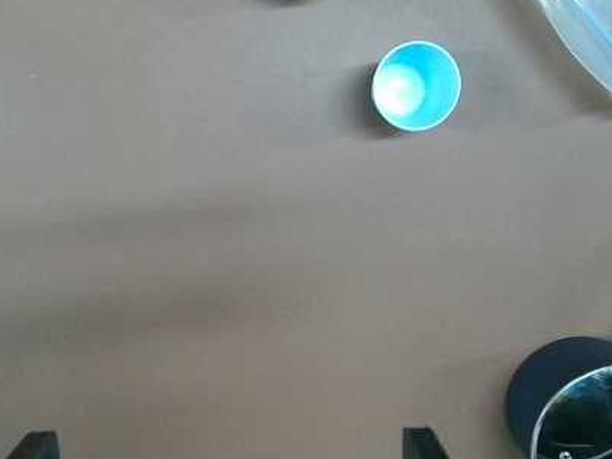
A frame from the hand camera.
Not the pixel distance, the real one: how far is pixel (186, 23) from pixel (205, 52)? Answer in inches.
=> About 1.3 in
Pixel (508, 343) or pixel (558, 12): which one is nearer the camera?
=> Pixel (558, 12)
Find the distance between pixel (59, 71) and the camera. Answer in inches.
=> About 22.7 in
